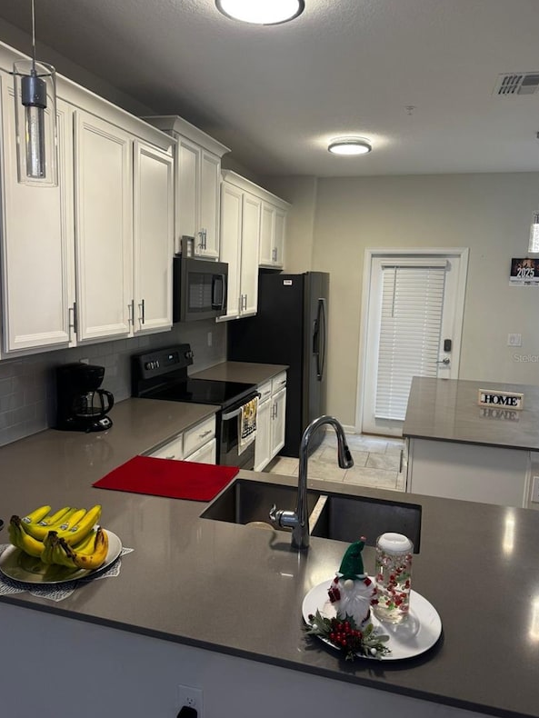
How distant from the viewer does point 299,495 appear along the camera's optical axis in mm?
1472

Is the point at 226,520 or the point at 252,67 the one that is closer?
the point at 226,520

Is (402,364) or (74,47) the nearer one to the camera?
(74,47)

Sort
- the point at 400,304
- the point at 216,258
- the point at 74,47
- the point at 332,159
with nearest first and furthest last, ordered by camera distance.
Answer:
the point at 74,47 → the point at 216,258 → the point at 332,159 → the point at 400,304

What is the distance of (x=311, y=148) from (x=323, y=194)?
128 centimetres

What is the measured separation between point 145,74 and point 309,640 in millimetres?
2735

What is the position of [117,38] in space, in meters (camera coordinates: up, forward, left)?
(1.43, 2.34, 0.68)

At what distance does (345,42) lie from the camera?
91.3 inches

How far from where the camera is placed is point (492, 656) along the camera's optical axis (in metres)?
1.10

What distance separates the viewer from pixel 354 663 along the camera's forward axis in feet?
3.53

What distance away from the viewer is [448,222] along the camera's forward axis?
16.9 feet

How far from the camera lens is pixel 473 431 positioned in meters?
2.73

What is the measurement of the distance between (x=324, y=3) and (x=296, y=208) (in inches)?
135

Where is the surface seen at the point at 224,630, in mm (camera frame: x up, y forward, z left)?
(-596, 1159, 98)

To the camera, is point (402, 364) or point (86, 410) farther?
point (402, 364)

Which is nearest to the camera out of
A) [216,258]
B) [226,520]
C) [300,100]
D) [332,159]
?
[226,520]

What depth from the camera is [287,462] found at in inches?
192

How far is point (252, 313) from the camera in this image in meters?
4.64

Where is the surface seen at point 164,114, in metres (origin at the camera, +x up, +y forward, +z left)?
(1.60, 3.44, 0.69)

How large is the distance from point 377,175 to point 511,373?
235cm

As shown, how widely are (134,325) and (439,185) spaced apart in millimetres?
3705

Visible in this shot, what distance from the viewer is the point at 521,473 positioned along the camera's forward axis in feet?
8.38

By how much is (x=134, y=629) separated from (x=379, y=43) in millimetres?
2435
